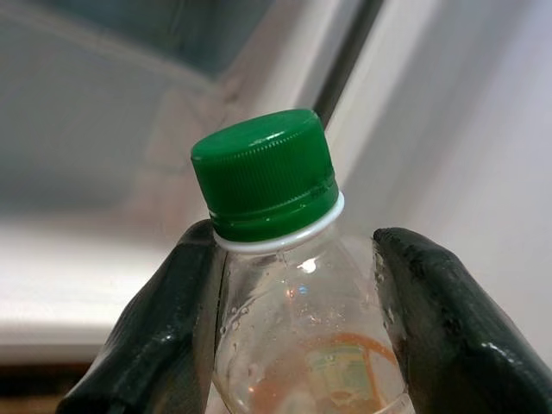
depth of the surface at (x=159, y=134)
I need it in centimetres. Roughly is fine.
40 centimetres

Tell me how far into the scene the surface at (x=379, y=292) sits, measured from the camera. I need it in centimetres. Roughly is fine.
9 centimetres

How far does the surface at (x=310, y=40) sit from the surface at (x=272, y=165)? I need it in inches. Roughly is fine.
8 inches

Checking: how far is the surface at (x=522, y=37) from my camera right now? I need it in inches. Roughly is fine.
6 inches

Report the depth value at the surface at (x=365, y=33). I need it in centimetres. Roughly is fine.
21 centimetres

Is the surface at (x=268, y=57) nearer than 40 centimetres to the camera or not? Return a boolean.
true

